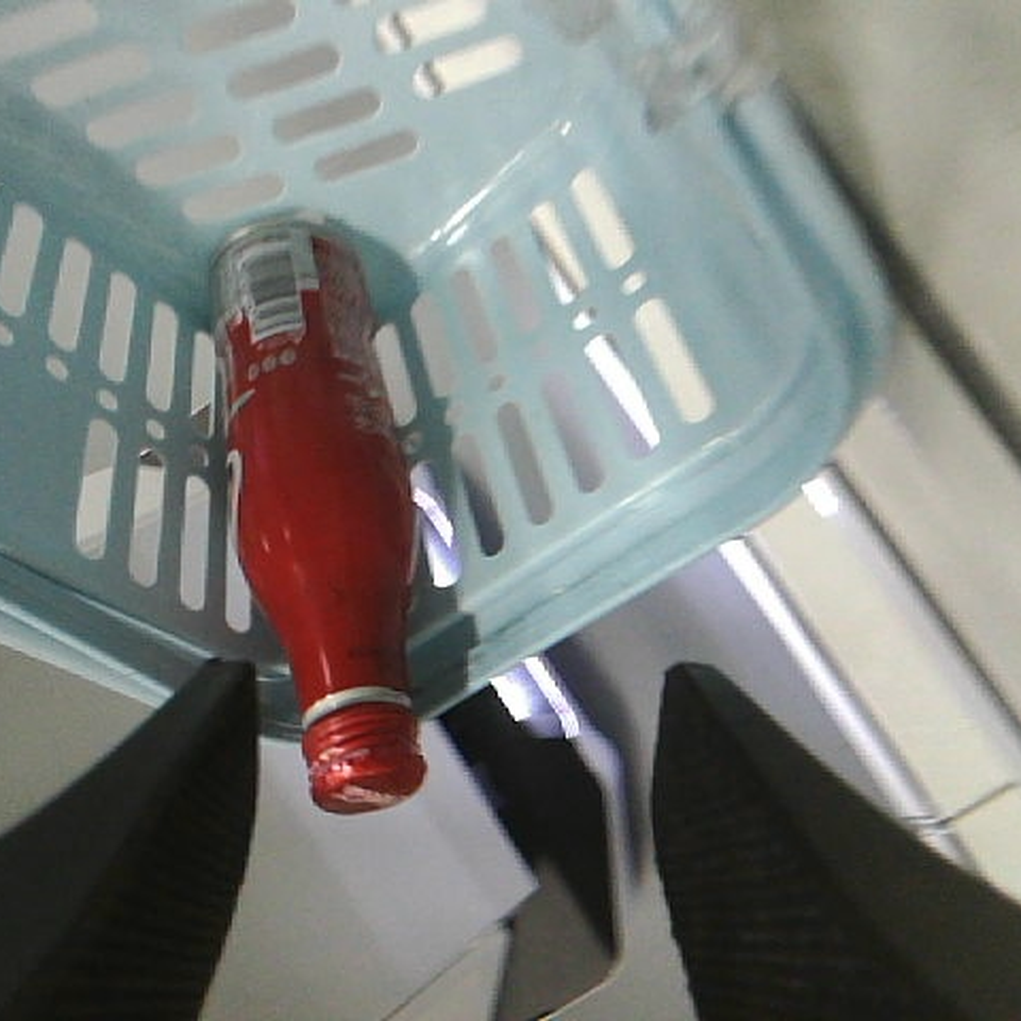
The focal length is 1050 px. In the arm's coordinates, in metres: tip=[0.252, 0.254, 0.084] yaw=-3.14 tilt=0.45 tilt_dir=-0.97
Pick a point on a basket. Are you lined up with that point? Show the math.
Basket: at (626, 286)
Going straight down, the gripper lands at: (606, 595)
Offset right in the image ≈ -0.002 m
Offset up in the image ≈ 0.086 m
Image right, in the arm's axes = (cos(yaw), sin(yaw)) = (cos(-3.14), sin(-3.14)) = (-1.000, -0.002)
Image up, in the arm's axes = (-sin(yaw), cos(yaw)) = (0.002, -1.000)
Move = offset right × image right + offset up × image up = -0.002 × (-1.000, -0.002) + 0.086 × (0.002, -1.000) = (0.002, -0.086) m
Target = tip + move = (0.252, 0.254) + (0.002, -0.086) = (0.254, 0.168) m
Length of the move = √(0.002² + (-0.086)²) = 0.086 m
Lined up (within 0.02 m)? 0.086 ≥ 0.02, so no
